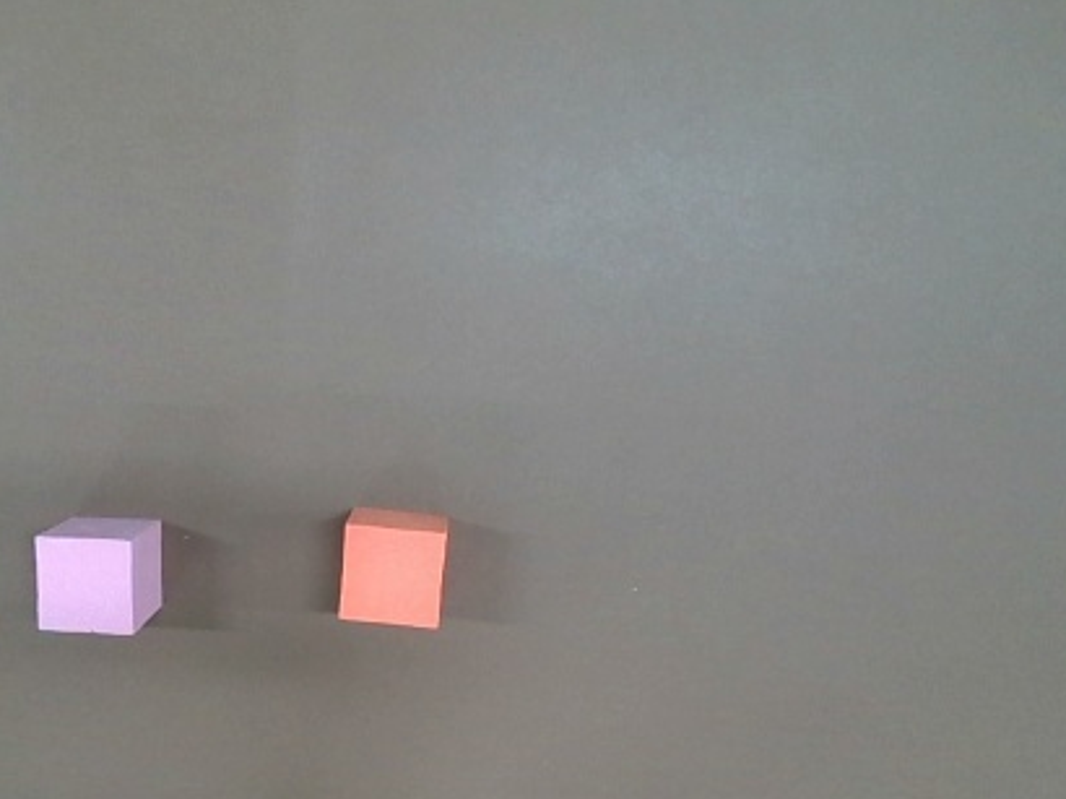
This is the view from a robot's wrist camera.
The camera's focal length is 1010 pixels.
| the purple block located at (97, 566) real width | 7 cm |
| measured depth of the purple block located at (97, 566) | 61 cm |
